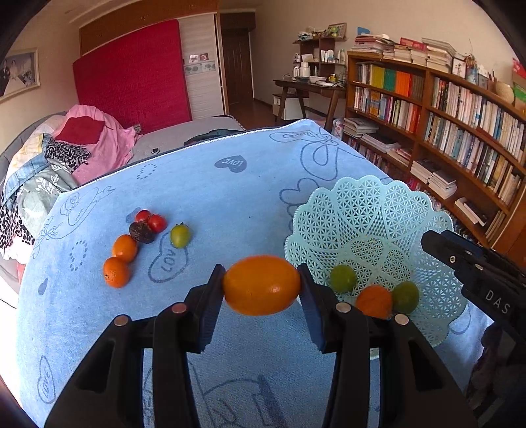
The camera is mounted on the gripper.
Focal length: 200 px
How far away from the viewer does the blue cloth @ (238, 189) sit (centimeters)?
33.4cm from the camera.
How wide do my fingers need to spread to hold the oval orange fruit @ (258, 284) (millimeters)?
I'd put it at 41mm.
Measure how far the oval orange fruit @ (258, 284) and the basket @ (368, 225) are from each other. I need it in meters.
It comes to 0.202m.
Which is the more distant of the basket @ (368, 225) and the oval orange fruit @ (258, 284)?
The basket lies farther out.
